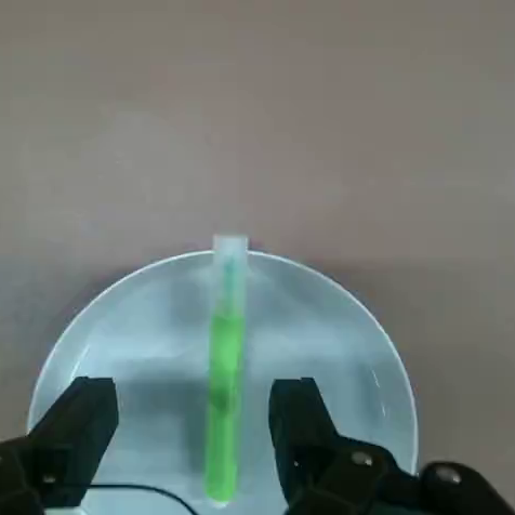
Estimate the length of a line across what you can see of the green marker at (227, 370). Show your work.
Real size: about 1.6 cm
Opposite edges: (208, 370), (242, 371)
Size in the image = sqrt((242 - 208)^2 + (371 - 370)^2) = 34 px
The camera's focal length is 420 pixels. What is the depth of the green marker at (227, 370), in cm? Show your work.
Distance = focal length * real size / size in the image = 420 * 1.6 / 34 = 19.8 cm
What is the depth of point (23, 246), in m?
0.208
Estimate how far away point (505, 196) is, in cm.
22.0
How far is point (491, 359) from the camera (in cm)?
22.2
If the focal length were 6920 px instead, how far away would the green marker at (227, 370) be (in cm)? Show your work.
Distance = focal length * real size / size in the image = 6920 * 1.6 / 34 = 325.6 cm
